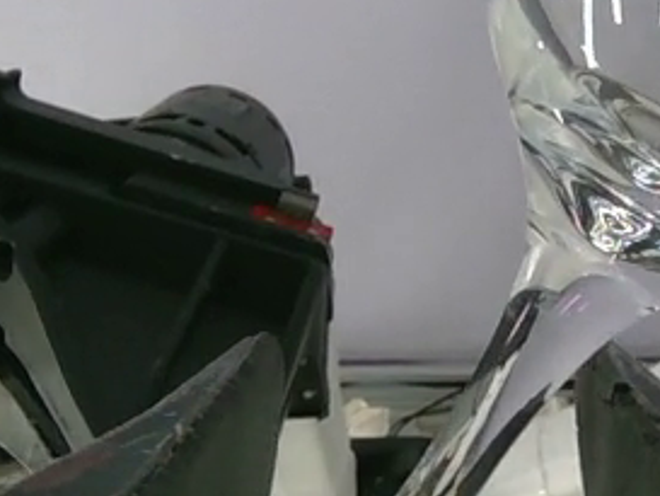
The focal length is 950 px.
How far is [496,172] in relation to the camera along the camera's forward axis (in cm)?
71.8

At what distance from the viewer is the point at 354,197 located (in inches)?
28.94

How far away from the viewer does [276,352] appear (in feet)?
0.457

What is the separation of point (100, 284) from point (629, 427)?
131 mm

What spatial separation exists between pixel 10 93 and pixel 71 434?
90 millimetres

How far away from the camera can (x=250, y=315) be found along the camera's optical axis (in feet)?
0.683

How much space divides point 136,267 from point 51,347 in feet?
0.112

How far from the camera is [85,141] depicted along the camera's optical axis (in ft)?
0.735

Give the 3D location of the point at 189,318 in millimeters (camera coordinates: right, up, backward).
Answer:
(-28, -14, -197)

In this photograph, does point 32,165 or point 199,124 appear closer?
point 32,165

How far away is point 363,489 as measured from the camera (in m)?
0.560

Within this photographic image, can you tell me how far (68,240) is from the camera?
21.0 cm

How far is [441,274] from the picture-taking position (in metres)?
0.773

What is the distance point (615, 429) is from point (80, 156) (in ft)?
0.503

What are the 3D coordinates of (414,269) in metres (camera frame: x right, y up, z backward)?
(0.070, -0.017, -0.771)

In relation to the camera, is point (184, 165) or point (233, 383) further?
point (184, 165)

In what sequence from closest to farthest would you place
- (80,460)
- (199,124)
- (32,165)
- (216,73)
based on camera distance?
(80,460) < (32,165) < (199,124) < (216,73)

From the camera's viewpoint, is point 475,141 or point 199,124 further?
point 475,141

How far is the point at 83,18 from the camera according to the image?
66.5 centimetres

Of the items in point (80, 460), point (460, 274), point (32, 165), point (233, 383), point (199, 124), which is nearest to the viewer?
point (80, 460)

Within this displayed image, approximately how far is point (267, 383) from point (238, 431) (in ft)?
0.055

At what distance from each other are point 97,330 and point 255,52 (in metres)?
0.506

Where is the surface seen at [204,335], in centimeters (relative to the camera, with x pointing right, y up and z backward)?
(-2.5, -1.8, -19.9)
